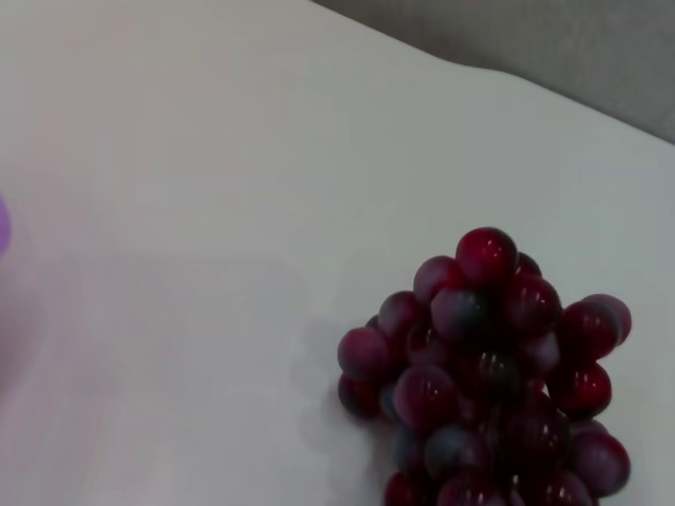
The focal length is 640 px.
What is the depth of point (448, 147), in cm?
37.9
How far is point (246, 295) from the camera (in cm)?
26.1
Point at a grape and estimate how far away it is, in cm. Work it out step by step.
Position in the image: (580, 389)
Opposite edges: (577, 366), (583, 418)
Apparent span = sqrt((583 - 577)^2 + (418 - 366)^2) = 52 px
True span: about 1.7 cm
Distance = focal length * true span / apparent span = 640 * 1.7 / 52 = 20.9 cm
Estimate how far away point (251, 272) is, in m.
0.270
